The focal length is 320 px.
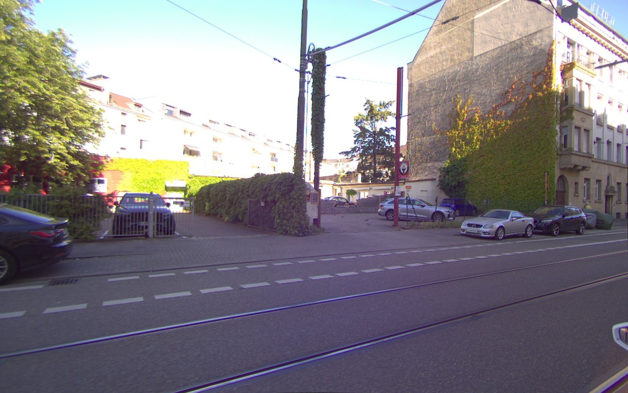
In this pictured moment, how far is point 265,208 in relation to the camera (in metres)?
14.6

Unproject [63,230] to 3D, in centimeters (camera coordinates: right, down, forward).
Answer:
(-545, 65, 694)

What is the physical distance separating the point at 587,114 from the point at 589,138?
3301 millimetres

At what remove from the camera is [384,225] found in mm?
16433

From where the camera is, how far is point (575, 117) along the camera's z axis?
25.0 m

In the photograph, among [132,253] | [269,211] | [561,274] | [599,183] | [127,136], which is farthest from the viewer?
[127,136]

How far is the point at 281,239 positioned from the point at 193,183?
77.0 feet

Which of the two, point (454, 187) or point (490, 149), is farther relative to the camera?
point (454, 187)

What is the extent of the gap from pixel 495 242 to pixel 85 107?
98.4ft

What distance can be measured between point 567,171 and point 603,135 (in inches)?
328

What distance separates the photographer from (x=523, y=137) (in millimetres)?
26091

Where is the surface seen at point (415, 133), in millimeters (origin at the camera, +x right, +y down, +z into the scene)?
(11037, -7039, 35881)

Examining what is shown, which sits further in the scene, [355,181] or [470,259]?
[355,181]

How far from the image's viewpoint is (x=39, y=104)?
21900 mm

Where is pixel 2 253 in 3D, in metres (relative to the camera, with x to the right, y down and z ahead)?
(-5.68, 0.96, 5.84)

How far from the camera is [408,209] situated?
2051 cm

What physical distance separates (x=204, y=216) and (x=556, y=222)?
68.0 feet

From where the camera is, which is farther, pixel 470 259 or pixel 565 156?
pixel 565 156

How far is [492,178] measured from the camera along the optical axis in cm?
2801

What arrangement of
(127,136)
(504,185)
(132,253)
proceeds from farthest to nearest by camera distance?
(127,136), (504,185), (132,253)

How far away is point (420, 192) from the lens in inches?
1295

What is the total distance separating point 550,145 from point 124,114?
2049 inches

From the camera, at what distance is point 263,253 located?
9.18 m
